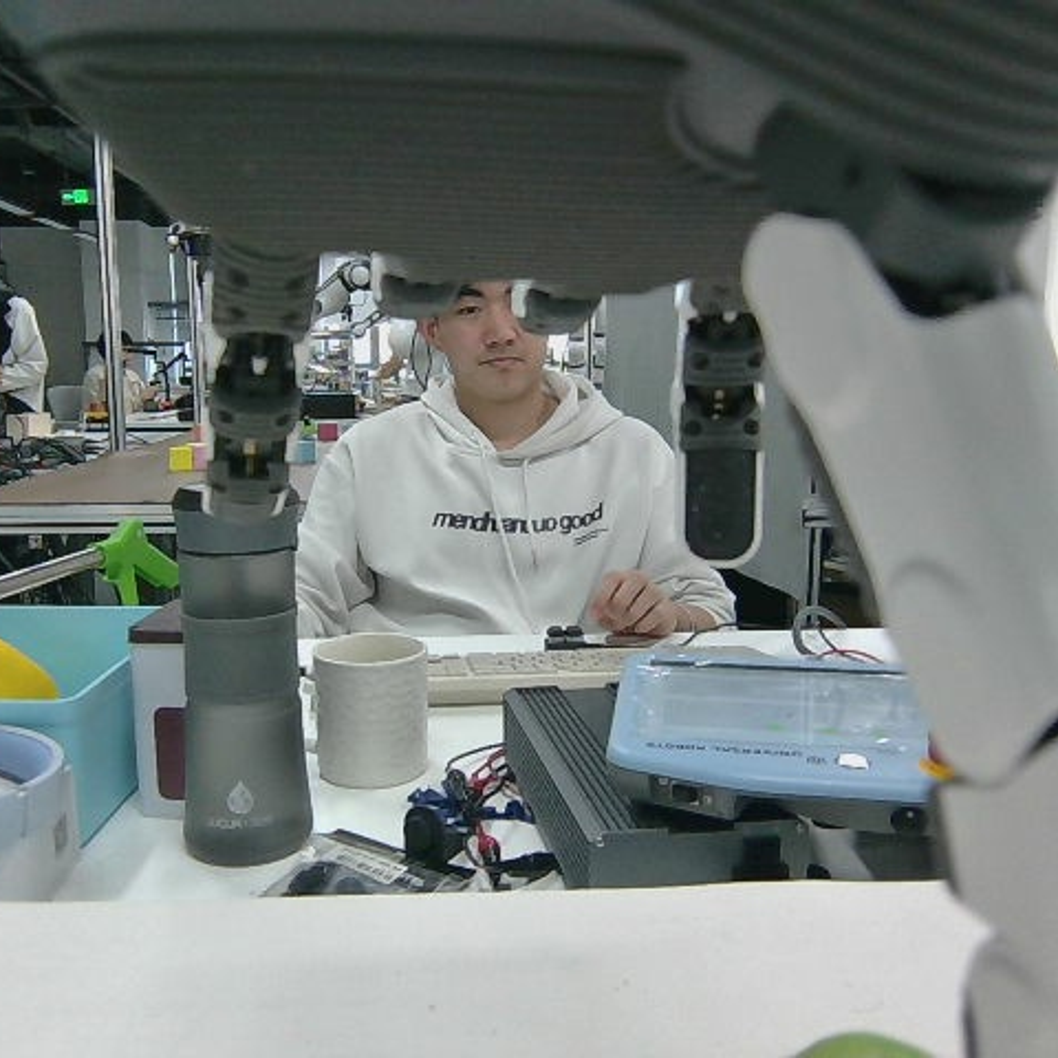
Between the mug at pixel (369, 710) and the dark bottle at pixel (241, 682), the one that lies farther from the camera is the mug.
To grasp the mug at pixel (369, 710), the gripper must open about 8.1 centimetres.
